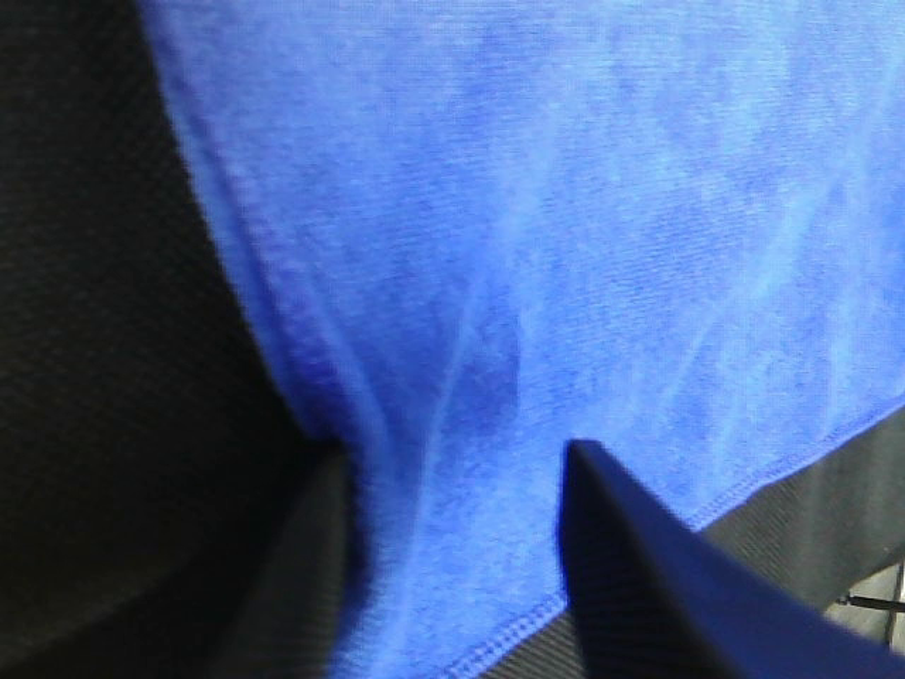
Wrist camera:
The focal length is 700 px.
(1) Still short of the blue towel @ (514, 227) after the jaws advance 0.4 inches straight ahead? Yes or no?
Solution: yes
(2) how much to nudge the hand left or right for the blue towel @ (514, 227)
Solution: 0.5 inches to the right
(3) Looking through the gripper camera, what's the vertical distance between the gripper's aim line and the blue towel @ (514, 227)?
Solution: 1.6 inches up
